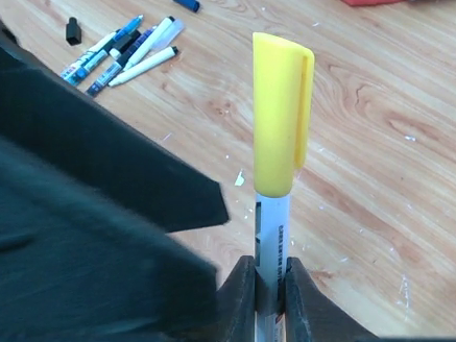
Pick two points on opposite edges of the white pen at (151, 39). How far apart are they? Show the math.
Actual span ~ 7.9 cm
Opposite edges: (126, 70), (171, 17)
Apparent span = sqrt((171 - 126)**2 + (70 - 17)**2) = 70 px
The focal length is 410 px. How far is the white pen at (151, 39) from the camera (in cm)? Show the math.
Depth = focal length * actual span / apparent span = 410 * 7.9 / 70 = 46.3 cm
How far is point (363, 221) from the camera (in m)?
0.346
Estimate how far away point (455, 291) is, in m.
0.316
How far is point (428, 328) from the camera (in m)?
0.309
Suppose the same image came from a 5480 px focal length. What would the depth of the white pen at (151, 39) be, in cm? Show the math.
Depth = focal length * actual span / apparent span = 5480 * 7.9 / 70 = 618.5 cm
